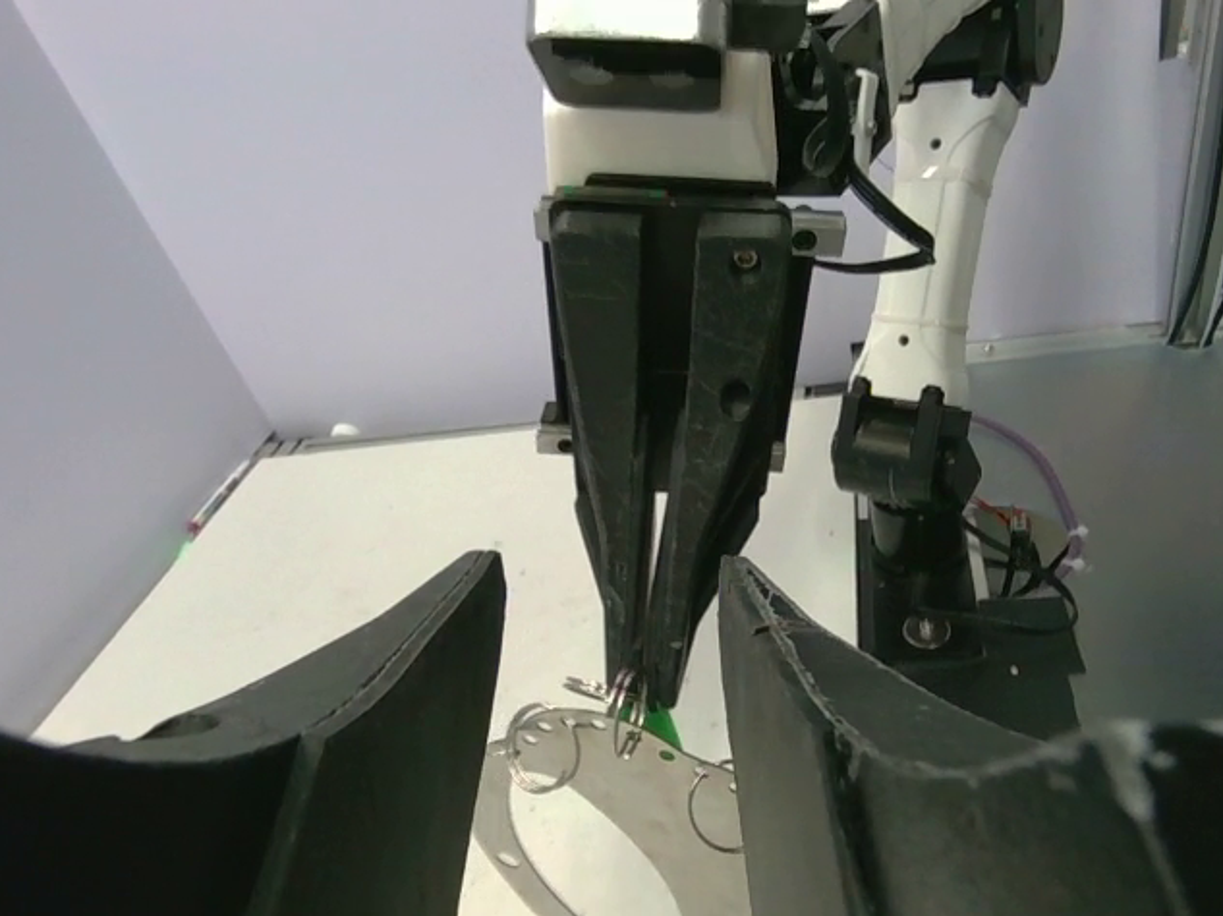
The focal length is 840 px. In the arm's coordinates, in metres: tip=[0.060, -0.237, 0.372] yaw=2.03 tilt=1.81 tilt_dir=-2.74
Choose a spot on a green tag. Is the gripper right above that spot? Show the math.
Green tag: at (657, 725)
Spot straight below the gripper: below the picture
Offset right in the picture ≈ -0.008 m
Offset up in the picture ≈ 0.025 m
Picture right, in the arm's axes = (cos(yaw), sin(yaw)) = (cos(2.03), sin(2.03)) = (-0.443, 0.896)
Picture up, in the arm's axes = (-sin(yaw), cos(yaw)) = (-0.896, -0.443)
Move = offset right × picture right + offset up × picture up = -0.008 × (-0.443, 0.896) + 0.025 × (-0.896, -0.443) = (-0.019, -0.018) m
Goal = tip + move = (0.060, -0.237) + (-0.019, -0.018) = (0.041, -0.255) m
Length of the move = √((-0.019)² + (-0.018)²) = 0.026 m
Lined up (within 0.02 m)? 0.026 ≥ 0.02, so no
